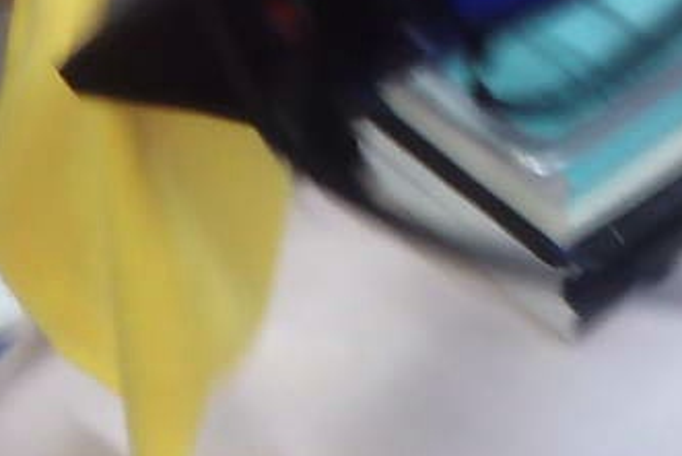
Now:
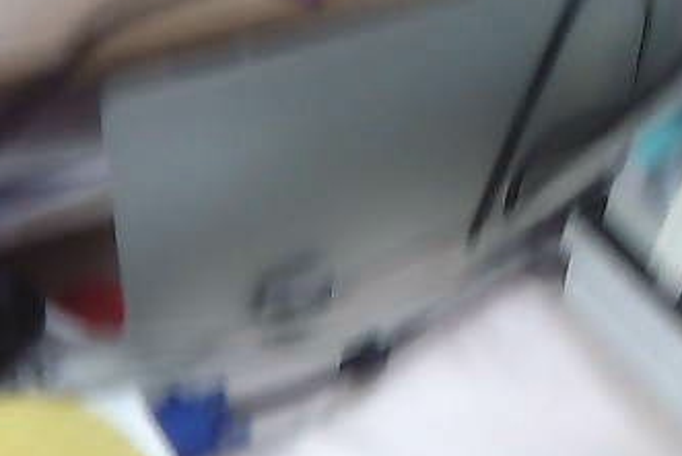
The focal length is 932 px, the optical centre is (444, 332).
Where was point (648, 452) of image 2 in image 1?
[427, 275]
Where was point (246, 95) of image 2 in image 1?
hidden
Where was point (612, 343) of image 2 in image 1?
[400, 201]
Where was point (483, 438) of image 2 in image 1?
[297, 276]
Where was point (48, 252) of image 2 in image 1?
out of view
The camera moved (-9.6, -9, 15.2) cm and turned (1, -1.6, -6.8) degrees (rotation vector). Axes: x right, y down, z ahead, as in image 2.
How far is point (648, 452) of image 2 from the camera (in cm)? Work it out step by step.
In image 1: (427, 275)
Lens distortion: small
Corrected for the turn = (427, 275) rotated by (-1, 1.6, 6.8) degrees = (459, 291)
Shift in x = 459 - 648 = -189 px
Pixels from centre = 459 - 444 = 15 px
Depth = (focal length * move right - pixels from centre * move ahead) / shift = (932 * (-9.6) - 15 * 15.2) / (-189) = (-8947.2 - 228) / (-189) = -9175.2 / (-189) = 48.5 cm
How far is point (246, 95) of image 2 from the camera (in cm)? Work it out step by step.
In image 1: hidden, so can't triangulate
Depth by eye: about 37.2 cm
